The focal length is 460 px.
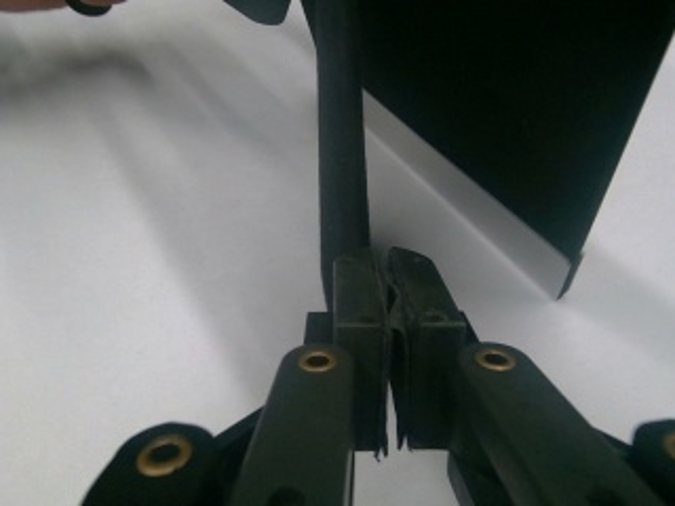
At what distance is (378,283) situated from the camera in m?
0.090

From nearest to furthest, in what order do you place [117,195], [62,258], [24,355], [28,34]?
[24,355]
[62,258]
[117,195]
[28,34]

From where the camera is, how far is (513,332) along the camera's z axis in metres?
0.156

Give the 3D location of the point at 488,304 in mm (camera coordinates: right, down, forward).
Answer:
(54, 18, 163)

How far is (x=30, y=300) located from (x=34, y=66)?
175 millimetres

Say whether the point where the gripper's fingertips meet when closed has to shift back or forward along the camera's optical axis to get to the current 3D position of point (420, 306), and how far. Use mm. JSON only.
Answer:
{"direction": "back", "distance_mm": 32}

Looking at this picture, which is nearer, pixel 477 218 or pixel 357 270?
pixel 357 270

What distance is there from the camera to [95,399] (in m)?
0.150

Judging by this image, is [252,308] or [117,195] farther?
[117,195]

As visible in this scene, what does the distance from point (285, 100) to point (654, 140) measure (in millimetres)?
178

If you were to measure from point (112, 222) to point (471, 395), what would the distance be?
178 mm

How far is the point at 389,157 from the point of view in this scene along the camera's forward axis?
21.0 centimetres

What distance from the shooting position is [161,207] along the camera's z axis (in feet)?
0.657

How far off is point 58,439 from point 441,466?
0.119 meters

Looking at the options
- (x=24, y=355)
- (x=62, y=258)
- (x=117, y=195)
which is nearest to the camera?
(x=24, y=355)

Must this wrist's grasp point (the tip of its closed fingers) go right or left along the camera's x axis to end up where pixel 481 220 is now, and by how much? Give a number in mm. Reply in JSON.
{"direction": "right", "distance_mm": 48}

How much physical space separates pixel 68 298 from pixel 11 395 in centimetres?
3.8

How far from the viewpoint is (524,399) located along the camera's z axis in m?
0.060

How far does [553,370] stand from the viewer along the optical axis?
0.484ft

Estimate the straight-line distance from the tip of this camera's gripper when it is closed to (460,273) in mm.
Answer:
70

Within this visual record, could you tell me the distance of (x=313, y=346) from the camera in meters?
0.073

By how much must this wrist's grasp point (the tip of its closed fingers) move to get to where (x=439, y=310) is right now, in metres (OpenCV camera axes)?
(0.008, 0.001, -0.033)

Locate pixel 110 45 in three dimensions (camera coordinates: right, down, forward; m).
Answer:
(-0.141, -0.130, 0.285)

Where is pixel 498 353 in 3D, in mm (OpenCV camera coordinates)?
(25, 16, 71)

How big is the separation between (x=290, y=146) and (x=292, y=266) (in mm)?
69

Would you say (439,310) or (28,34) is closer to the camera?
(439,310)

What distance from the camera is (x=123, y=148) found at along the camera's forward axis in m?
0.225
